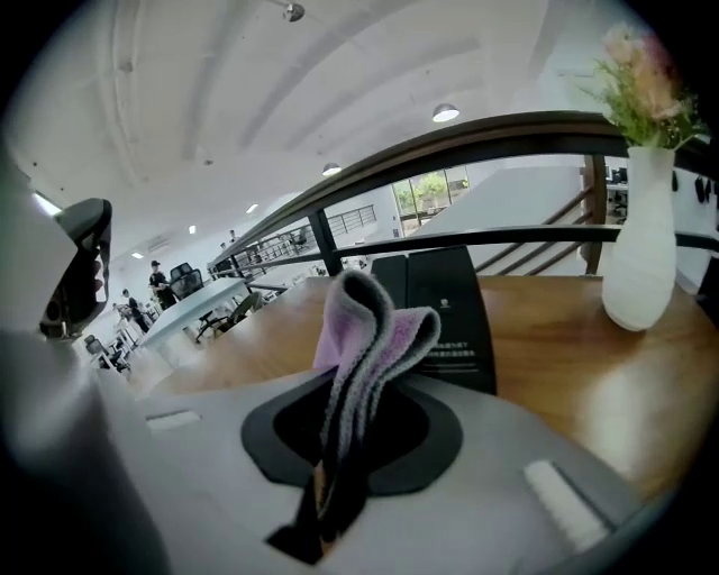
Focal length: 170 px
The distance from the camera to the spot at pixel 475,147 comes out to 10.0 inches.
The Euclidean distance from the spot at pixel 355,356 to the spot at pixel 324,242 measures 23.6 inches.
The depth of the spot at pixel 200,281 is 102.6 inches.
In the real scene, the spot at pixel 369,323 and the spot at pixel 355,380 are separated by 1.1 inches, point to point.
The photo places the spot at pixel 355,356 at a depth of 3.2 inches.
